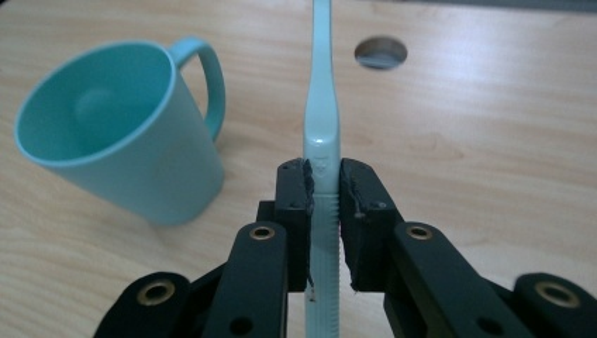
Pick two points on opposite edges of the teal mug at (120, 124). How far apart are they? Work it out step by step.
True size ≈ 9.7 cm
Opposite edges: (120, 42), (120, 206)
Size in the image = 206 - 42 = 164 px
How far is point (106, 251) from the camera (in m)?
0.22
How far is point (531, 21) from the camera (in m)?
0.29
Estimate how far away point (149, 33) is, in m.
0.36
